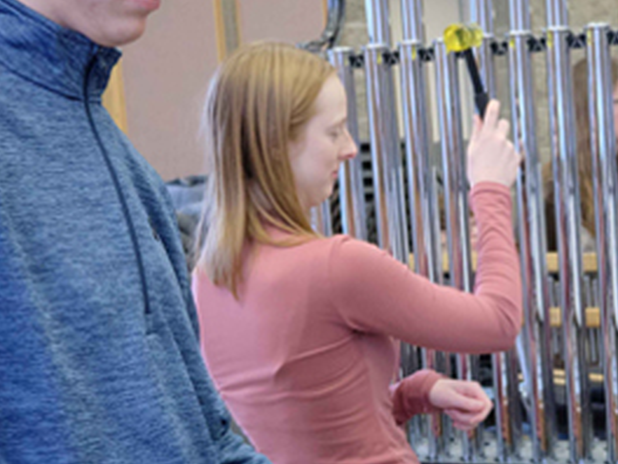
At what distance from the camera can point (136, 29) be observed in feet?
3.35

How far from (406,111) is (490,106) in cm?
22

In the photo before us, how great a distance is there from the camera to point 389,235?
2.13 metres

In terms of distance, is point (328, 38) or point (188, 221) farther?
point (188, 221)

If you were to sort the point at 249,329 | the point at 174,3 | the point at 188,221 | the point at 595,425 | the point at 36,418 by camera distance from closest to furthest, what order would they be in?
the point at 36,418 → the point at 249,329 → the point at 595,425 → the point at 188,221 → the point at 174,3

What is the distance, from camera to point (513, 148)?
73.6 inches

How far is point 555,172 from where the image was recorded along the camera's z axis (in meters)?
1.95

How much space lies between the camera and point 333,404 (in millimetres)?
1733

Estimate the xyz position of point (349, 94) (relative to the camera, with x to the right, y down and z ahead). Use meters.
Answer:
(0.07, -0.22, 2.10)

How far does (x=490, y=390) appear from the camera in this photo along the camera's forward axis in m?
2.34

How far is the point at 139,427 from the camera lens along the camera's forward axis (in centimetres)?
97

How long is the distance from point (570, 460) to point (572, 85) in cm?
59

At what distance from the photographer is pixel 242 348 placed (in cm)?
175

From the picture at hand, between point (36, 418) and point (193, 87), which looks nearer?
point (36, 418)

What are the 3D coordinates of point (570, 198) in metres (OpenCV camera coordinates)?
(0.39, -0.05, 1.92)

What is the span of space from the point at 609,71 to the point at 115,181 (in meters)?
1.07

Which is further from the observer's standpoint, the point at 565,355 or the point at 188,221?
the point at 188,221

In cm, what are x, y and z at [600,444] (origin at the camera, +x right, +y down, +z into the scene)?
(47, 34, 205)

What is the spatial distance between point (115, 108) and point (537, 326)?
2.27 m

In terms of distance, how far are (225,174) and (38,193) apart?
2.70 ft

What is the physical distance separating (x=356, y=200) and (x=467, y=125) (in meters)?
0.26

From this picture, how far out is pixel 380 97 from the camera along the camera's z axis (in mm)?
2096

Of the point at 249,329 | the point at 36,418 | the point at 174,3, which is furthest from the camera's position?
the point at 174,3
